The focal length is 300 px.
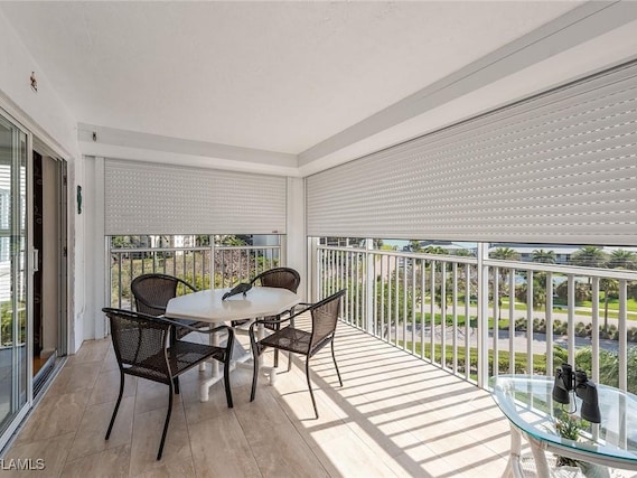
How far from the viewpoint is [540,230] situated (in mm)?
2094

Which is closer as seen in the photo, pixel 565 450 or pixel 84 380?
pixel 565 450

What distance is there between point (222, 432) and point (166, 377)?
536mm

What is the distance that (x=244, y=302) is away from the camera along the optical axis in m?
2.75

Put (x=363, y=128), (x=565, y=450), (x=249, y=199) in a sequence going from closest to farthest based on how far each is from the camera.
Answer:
1. (x=565, y=450)
2. (x=363, y=128)
3. (x=249, y=199)

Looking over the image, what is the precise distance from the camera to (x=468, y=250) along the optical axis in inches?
109

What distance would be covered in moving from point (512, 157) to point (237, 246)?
380 cm

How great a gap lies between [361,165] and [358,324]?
221 centimetres

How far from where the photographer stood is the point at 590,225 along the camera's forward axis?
1835 mm

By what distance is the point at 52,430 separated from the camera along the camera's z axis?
2.08 meters

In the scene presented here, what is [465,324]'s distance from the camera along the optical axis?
2833 mm

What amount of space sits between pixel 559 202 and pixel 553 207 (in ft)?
0.16

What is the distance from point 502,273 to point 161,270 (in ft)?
13.7

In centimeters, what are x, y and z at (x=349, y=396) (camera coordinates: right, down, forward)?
(26, 131, 250)

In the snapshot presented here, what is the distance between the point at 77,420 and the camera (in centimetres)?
219

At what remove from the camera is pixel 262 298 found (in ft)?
9.62

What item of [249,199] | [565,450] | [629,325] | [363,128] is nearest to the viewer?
[565,450]

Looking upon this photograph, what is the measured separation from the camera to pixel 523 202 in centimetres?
218

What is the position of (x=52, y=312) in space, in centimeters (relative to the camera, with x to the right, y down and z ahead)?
(-281, 78, 327)

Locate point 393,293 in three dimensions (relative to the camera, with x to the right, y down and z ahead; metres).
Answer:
(0.95, 0.69, 3.78)

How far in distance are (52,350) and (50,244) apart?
3.70 feet

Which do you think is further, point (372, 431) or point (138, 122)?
point (138, 122)

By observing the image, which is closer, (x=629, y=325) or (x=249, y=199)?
(x=629, y=325)
